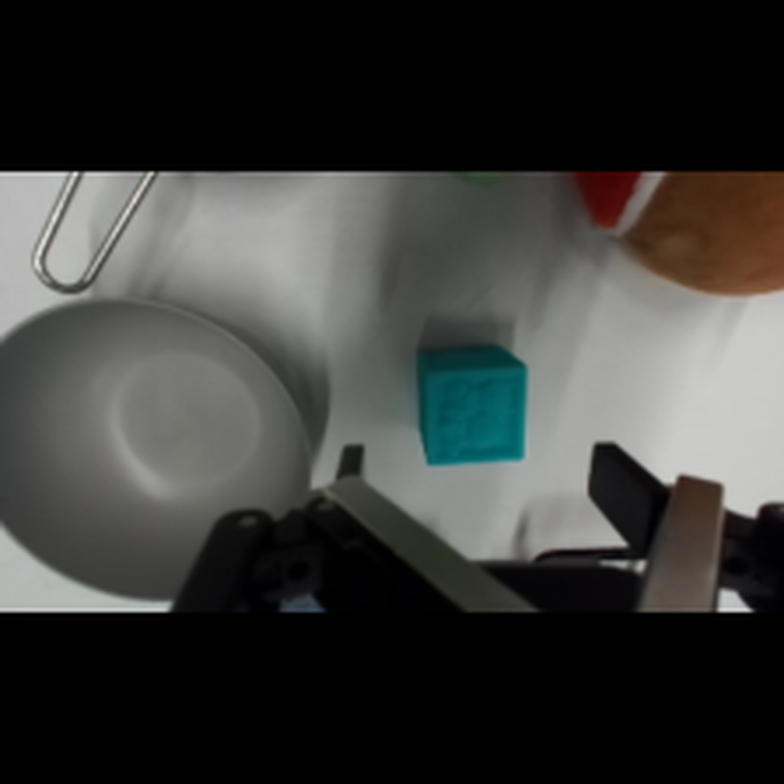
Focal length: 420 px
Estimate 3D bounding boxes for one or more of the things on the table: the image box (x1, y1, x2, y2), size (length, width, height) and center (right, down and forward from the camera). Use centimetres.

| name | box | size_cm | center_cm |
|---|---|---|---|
| teal cube block | [416, 346, 528, 466] | [6.2, 6.0, 4.4] | [4.5, 0.6, 25.5] |

